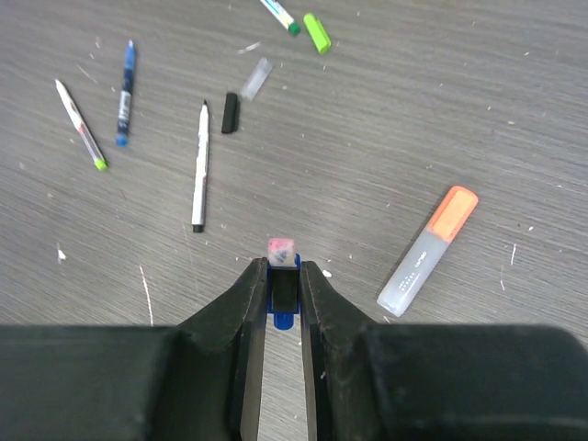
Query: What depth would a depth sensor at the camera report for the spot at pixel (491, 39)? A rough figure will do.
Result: 32 centimetres
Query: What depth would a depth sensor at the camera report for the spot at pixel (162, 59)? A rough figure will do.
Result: 39 centimetres
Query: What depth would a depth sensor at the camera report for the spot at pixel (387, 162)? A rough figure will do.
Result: 32 centimetres
